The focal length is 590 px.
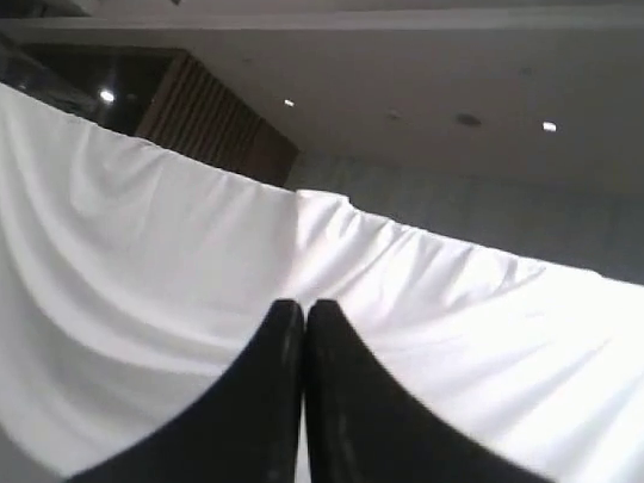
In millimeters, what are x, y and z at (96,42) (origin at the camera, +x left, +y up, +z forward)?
(2065, 1820, 5230)

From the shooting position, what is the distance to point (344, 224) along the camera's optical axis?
4.862 ft

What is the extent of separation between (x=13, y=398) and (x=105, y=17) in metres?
3.893

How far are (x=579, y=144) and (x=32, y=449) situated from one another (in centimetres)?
291.0

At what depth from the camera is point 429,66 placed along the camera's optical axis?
3.179m

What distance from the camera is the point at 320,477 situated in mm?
83

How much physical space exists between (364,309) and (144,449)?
4.310ft

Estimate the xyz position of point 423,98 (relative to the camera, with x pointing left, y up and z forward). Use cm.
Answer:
(-61.0, 85.8, 351.0)

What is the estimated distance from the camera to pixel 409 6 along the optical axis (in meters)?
3.065

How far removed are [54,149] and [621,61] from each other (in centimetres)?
230.3

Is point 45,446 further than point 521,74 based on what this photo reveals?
No

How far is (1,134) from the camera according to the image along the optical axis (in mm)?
2091

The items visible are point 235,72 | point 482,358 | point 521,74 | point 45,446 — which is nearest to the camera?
point 482,358

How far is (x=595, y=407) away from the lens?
1.155 metres

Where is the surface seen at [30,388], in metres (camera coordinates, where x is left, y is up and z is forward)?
(0.855, -0.429, 1.731)

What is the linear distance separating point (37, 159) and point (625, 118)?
101.93 inches

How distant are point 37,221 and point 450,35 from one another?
2063mm

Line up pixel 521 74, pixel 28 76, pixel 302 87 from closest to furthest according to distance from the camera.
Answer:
pixel 521 74, pixel 302 87, pixel 28 76

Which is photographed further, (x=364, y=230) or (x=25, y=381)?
(x=25, y=381)

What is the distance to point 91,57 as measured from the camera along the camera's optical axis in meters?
5.370

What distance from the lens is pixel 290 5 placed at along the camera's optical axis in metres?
3.608

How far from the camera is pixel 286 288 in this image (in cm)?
147.7

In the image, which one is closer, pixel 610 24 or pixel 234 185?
pixel 234 185
